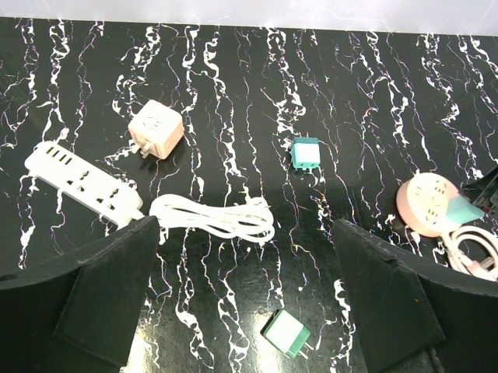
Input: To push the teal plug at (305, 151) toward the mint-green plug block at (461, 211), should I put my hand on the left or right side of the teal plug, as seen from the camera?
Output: left
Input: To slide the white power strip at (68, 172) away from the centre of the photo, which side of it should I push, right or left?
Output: right
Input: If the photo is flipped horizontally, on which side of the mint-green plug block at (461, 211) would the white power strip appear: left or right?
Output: right
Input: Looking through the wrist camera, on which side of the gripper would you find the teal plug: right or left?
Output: right
